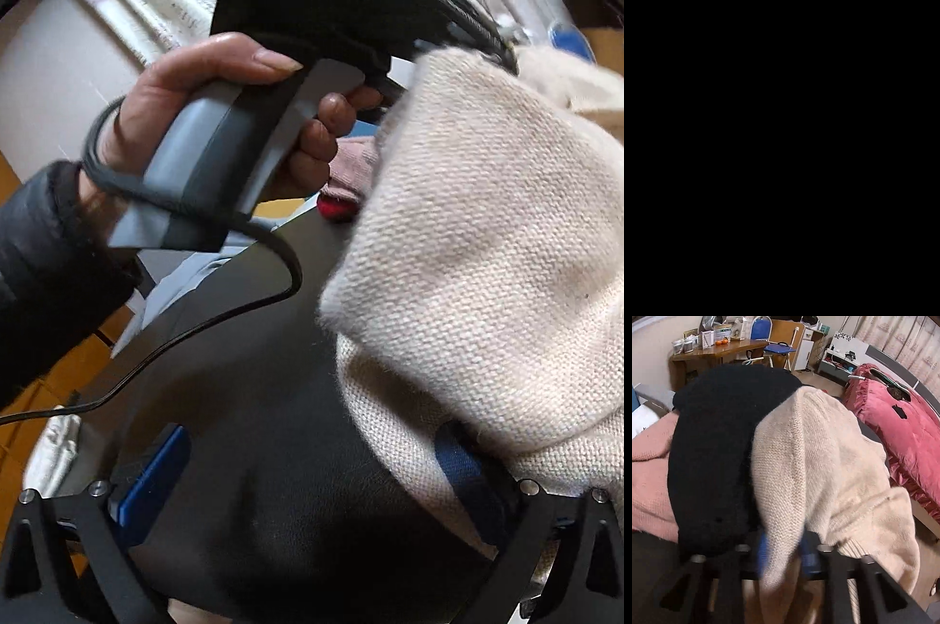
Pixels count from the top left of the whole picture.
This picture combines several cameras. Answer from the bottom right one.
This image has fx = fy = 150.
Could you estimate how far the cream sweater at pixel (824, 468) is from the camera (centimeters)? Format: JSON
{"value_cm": 11.4}
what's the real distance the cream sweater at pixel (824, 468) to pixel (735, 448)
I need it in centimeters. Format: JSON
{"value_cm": 9.4}
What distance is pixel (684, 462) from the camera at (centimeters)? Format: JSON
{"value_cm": 13.7}
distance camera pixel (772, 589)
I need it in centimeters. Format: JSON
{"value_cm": 7.6}
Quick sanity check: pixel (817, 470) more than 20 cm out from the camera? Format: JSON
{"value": false}
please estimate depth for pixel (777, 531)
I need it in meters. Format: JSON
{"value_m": 0.088}
